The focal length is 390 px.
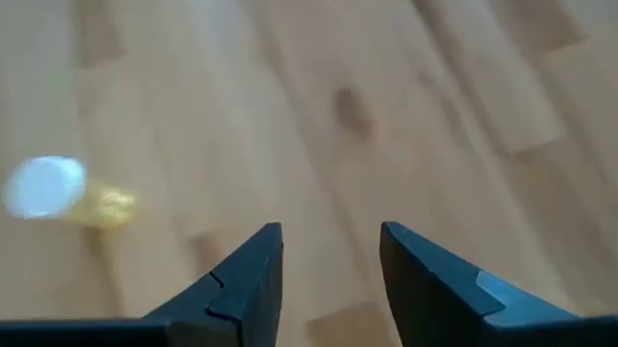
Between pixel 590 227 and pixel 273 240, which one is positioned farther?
pixel 590 227

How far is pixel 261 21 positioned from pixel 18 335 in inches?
9.35

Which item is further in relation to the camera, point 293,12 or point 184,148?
point 293,12

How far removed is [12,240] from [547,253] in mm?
292

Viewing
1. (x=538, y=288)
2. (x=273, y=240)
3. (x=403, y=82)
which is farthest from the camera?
(x=403, y=82)

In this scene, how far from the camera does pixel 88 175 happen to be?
22.1cm

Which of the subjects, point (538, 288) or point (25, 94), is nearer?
point (538, 288)

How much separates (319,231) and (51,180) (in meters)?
0.128

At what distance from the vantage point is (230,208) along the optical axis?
21.5cm

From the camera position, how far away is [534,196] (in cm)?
21.4

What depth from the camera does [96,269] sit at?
0.208m

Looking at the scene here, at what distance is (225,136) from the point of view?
0.739 feet

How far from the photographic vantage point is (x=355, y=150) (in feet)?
0.728

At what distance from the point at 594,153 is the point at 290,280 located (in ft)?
0.601

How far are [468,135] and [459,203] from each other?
0.132ft

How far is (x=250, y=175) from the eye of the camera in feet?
0.720

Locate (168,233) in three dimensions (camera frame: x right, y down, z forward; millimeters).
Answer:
(-77, 33, 212)

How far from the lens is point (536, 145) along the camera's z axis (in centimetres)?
22.1

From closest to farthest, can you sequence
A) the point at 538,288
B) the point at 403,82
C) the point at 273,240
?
1. the point at 273,240
2. the point at 538,288
3. the point at 403,82

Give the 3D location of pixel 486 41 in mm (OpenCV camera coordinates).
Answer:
(107, -80, 237)

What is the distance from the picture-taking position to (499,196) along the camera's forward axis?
0.214 metres

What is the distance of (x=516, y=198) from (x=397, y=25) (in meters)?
0.123

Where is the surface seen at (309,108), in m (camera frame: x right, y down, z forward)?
(0.000, -0.038, 0.228)
